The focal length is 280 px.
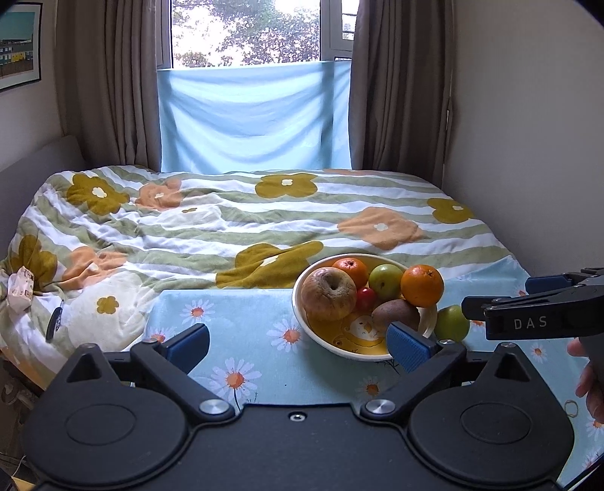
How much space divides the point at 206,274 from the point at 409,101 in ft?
4.35

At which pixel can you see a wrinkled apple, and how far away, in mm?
(328, 294), 338 mm

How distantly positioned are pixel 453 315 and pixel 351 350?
0.472ft

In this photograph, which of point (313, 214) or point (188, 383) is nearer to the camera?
point (188, 383)

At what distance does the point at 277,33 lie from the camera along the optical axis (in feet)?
3.88

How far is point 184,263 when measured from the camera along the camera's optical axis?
80.0cm

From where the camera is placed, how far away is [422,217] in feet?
3.29

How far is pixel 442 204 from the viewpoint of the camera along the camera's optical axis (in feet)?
3.55

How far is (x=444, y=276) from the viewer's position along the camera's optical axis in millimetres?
716

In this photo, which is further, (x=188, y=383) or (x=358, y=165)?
(x=358, y=165)

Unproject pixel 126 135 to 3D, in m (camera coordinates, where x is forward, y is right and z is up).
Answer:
(1.238, -0.952, 0.701)

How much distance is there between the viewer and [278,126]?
1.48 metres

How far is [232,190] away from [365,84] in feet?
2.90

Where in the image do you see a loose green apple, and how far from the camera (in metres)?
[452, 323], 0.322 metres

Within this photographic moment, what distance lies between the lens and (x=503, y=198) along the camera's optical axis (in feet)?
3.15

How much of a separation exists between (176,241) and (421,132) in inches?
54.13

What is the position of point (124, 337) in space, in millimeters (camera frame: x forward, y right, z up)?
(573, -420, -183)

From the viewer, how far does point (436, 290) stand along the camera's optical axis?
33.2 cm

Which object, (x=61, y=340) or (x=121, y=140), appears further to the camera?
(x=121, y=140)
